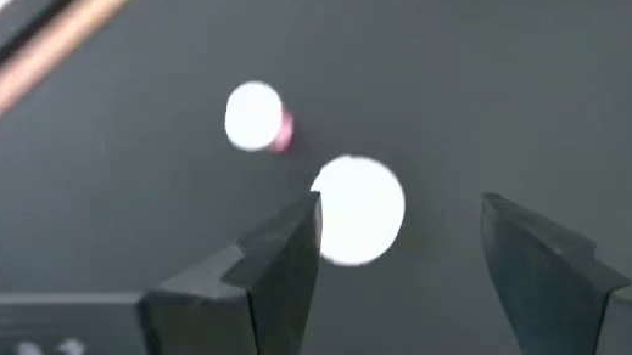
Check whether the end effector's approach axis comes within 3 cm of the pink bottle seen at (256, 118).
no

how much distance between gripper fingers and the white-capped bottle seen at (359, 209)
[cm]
Approximately 8.5 cm.

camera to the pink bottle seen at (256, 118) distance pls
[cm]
The depth is 19.2 cm.

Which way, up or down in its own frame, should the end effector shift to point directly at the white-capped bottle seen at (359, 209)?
The gripper should go down.

